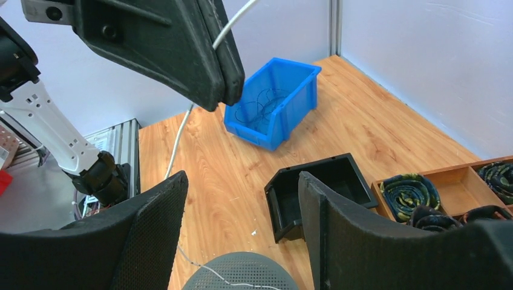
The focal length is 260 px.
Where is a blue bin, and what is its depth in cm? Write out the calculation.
Pixel: (257, 112)
Opposite edges: (242, 138), (306, 64)
Size in the image = √((306 - 242)² + (138 - 64)²) = 98 px
True size ≈ 25.6 cm
Depth = focal length × true size / size in the image = 260 × 25.6 / 98 = 67.9 cm
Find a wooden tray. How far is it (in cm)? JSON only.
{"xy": [465, 193], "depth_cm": 47.8}
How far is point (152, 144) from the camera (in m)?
0.761
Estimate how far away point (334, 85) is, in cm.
78.1
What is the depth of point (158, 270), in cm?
10.3
